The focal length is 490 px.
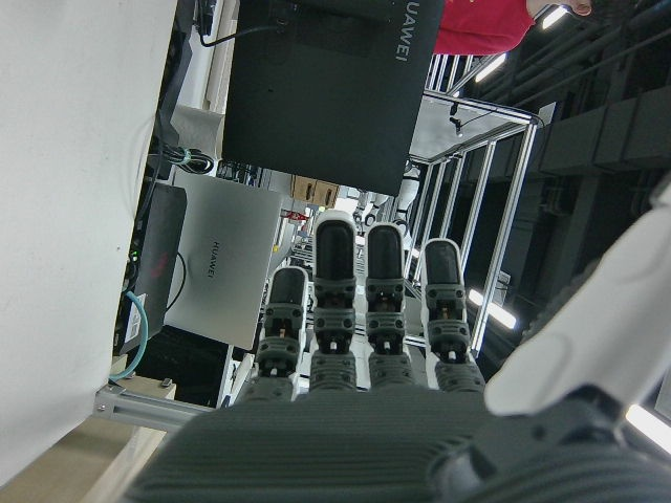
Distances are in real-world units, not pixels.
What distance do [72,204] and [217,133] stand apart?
42.4 cm

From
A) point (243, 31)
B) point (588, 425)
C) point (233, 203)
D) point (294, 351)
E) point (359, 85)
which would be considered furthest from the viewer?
point (233, 203)

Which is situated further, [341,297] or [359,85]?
[359,85]

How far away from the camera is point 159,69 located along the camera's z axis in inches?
22.39

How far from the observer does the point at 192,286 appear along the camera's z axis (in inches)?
37.95

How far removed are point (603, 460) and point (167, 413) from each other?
1.993 feet

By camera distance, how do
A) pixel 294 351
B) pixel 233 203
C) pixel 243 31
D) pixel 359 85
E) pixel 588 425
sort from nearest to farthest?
pixel 588 425 → pixel 294 351 → pixel 243 31 → pixel 359 85 → pixel 233 203

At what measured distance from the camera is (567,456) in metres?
0.069

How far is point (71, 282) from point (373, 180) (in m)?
0.497

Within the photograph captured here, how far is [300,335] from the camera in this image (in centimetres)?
18.8

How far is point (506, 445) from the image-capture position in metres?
0.075

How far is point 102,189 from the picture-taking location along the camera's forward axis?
1.632ft

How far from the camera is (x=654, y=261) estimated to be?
8.0cm

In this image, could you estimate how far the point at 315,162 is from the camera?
0.825m

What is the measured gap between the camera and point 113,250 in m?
0.558

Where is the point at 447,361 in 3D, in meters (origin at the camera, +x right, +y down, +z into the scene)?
(0.041, 0.039, 0.180)

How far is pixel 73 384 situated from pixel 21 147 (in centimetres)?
28.5

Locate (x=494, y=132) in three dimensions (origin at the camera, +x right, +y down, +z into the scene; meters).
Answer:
(0.863, -0.672, 2.664)

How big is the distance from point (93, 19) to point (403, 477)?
465mm

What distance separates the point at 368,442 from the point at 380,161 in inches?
29.72

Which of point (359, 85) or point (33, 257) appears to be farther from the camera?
point (359, 85)

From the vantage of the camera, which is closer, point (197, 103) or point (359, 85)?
point (359, 85)

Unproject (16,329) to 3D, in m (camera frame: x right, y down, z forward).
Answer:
(-0.268, 0.062, 0.404)
